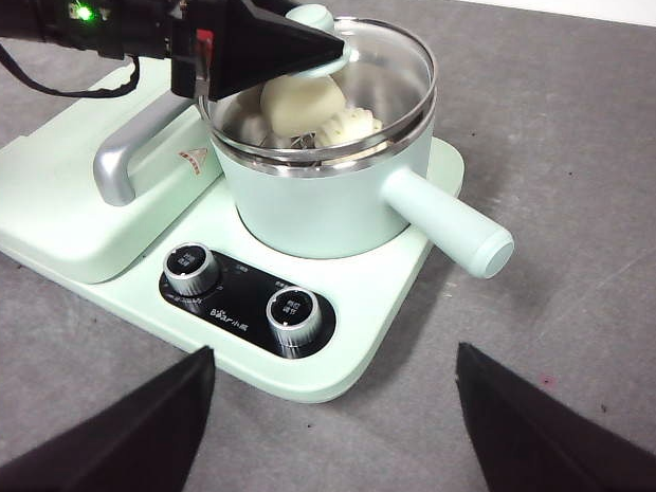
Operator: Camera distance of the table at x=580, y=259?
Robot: I'd say 0.39m.
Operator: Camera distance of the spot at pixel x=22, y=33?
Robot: I'd say 0.27m.
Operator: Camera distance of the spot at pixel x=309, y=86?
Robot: I'd say 0.36m.
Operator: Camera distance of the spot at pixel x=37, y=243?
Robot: I'd say 0.33m.
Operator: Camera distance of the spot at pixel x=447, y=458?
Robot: I'd say 0.30m.
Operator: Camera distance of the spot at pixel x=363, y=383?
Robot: I'd say 0.34m.
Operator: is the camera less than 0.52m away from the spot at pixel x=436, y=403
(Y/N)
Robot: Y.
